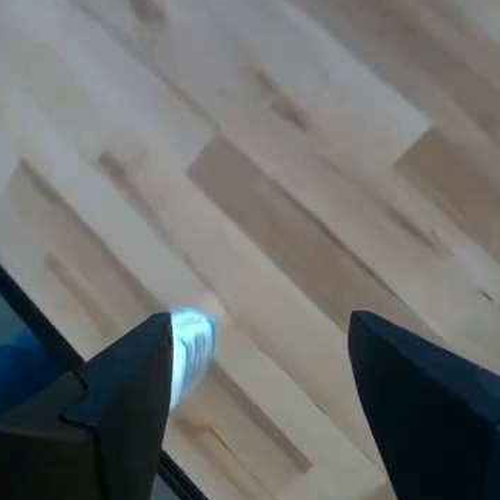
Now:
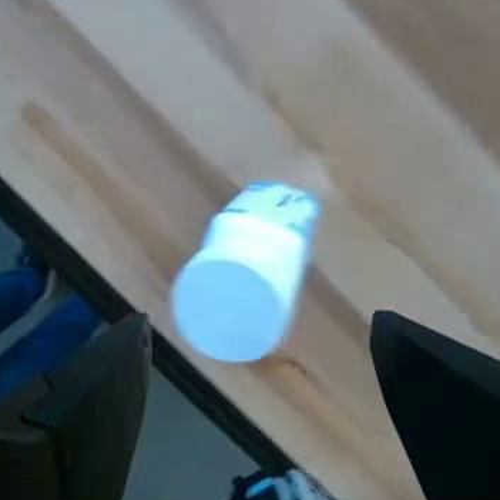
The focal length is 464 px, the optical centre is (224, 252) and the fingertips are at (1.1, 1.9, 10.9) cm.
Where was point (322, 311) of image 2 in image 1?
[226, 395]
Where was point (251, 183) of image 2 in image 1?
[175, 307]
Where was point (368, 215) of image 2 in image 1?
[246, 331]
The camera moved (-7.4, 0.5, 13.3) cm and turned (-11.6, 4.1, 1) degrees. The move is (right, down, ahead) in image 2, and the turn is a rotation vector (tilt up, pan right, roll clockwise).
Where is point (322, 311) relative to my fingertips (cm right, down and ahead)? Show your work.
In image 1: (226, 395)
Lens distortion: small
Without the rotation = (226, 395) rotated by (11.6, -4.1, -1) degrees = (195, 297)
Parallax in x = 195 - 322 = -127 px
Pixels from centre = 195 - 224 = -29 px
Depth = (focal length * move right - pixels from centre * move ahead) / parallax = (464 * (-7.4) - (-29) * 13.3) / (-127) = (-3433.6 - (-385.7)) / (-127) = -3047.9 / (-127) = 24.0 cm
Right of the camera = (x - centre x) * depth / focal length = (322 - 224) * 24.0 / 464 = 5.1 cm
Down from the camera = (y - centre y) * depth / focal length = (311 - 252) * 24.0 / 464 = 3.1 cm
From the fingertips = (right, down, depth) - fingertips = (5.1, 3.1, 24.0) - (1.1, 1.9, 10.9) = (4.0, 1.2, 13.1) cm
Between the fingers? no
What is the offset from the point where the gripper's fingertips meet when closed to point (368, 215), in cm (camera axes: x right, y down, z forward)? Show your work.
In image 1: (246, 331)
Lens distortion: small
Without the rotation = (246, 331) rotated by (11.6, -4.1, -1) degrees = (213, 236)
Parallax in x = 213 - 368 = -155 px
Pixels from centre = 213 - 224 = -11 px
Depth = (focal length * move right - pixels from centre * move ahead) / parallax = (464 * (-7.4) - (-11) * 13.3) / (-155) = (-3433.6 - (-146.3)) / (-155) = -3287.3 / (-155) = 21.2 cm
Right of the camera = (x - centre x) * depth / focal length = (368 - 224) * 21.2 / 464 = 6.6 cm
Down from the camera = (y - centre y) * depth / focal length = (215 - 252) * 21.2 / 464 = -1.7 cm
From the fingertips = (right, down, depth) - fingertips = (6.6, -1.7, 21.2) - (1.1, 1.9, 10.9) = (5.5, -3.6, 10.3) cm
Between the fingers? no
